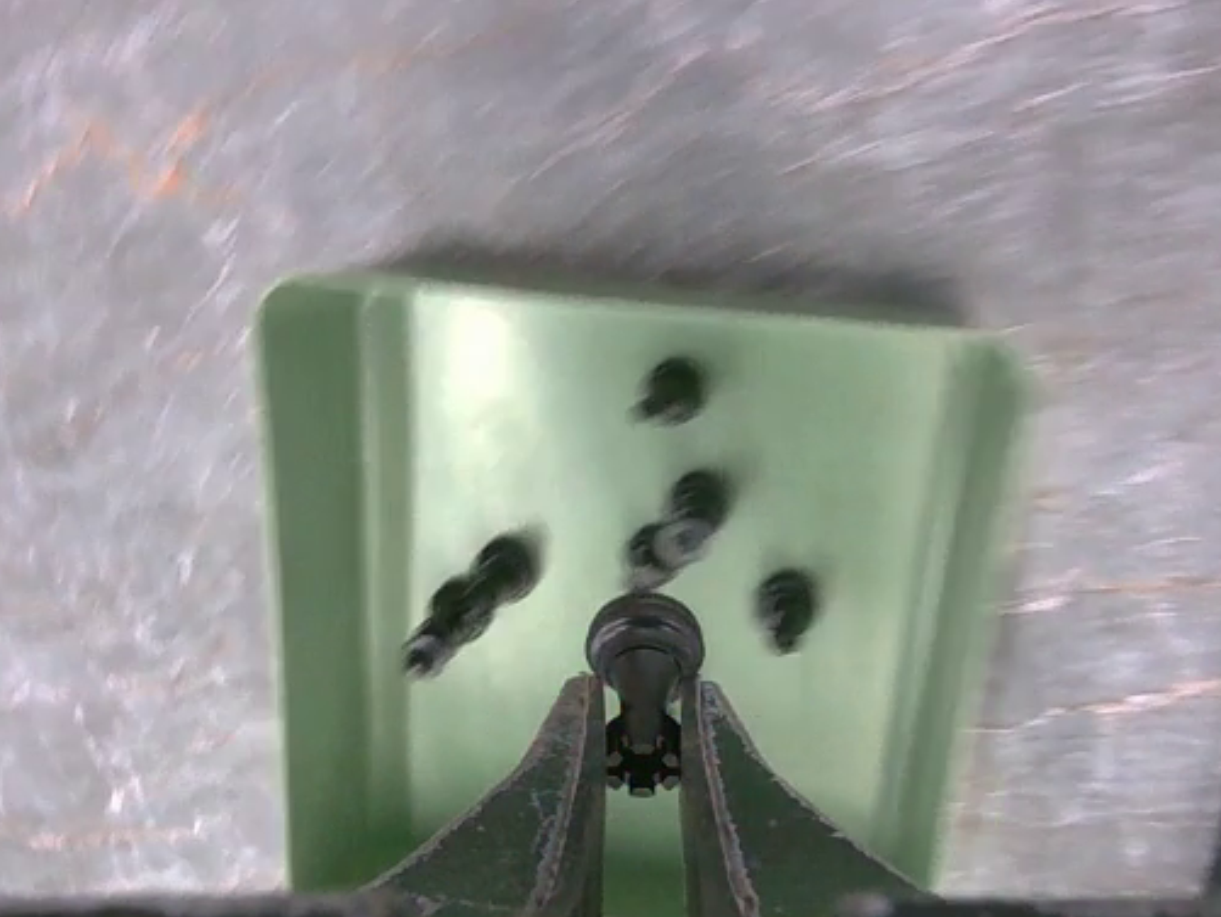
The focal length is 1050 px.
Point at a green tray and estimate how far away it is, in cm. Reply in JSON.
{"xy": [453, 439], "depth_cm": 31.3}
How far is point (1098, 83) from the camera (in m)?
0.26
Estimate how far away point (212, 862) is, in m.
0.38
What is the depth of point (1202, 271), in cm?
27.0
